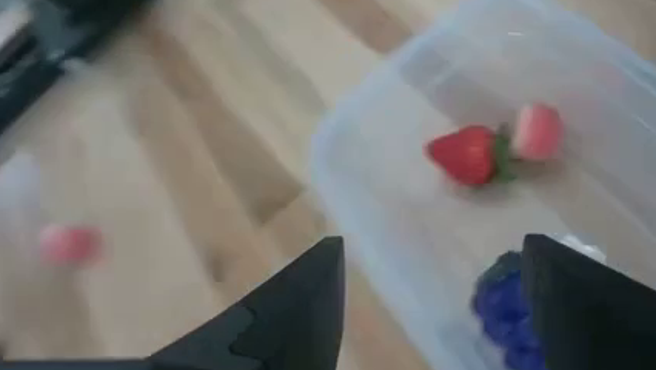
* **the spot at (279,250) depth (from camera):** 31.1cm.
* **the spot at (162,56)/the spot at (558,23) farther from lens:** The spot at (162,56).
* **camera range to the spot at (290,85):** 35.5cm.
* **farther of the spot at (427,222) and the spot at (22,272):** The spot at (22,272).
